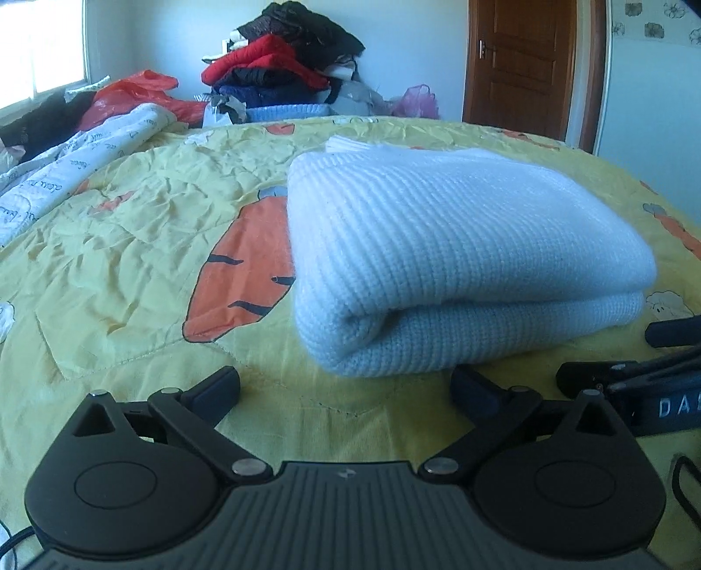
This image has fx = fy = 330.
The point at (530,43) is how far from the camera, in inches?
~63.1 inches
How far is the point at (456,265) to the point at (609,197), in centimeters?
~45.9 centimeters
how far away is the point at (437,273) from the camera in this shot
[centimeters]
~11.7 centimeters
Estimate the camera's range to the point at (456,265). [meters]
~0.118 meters
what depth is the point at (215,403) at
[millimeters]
~114 millimeters
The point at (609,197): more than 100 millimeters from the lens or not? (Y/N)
Y
